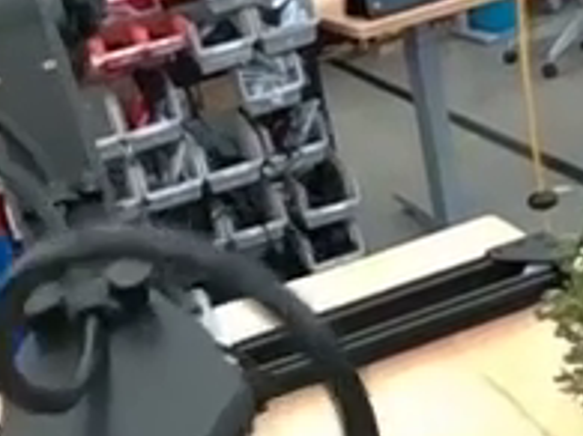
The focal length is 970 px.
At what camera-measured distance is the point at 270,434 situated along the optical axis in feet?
2.352

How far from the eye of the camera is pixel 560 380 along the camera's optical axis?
50.2cm

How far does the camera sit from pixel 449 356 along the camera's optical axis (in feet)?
2.511

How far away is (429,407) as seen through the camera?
70.7cm

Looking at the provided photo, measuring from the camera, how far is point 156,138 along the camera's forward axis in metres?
2.317

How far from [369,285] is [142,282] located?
2.141 feet

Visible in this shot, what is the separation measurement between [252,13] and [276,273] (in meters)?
0.659

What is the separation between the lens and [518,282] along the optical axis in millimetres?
811

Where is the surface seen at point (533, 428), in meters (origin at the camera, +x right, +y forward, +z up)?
(0.163, 0.657, -0.143)

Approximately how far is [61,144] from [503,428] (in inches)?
16.11

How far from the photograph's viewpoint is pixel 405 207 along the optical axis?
3150 millimetres

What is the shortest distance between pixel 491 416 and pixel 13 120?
431mm

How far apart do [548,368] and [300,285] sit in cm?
28.3

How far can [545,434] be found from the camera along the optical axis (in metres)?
0.648

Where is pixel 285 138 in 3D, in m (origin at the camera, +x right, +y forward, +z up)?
(-0.019, 2.416, 0.196)

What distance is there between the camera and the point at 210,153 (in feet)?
7.854

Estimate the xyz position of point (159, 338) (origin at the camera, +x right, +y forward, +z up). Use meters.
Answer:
(-0.035, 0.255, -0.032)
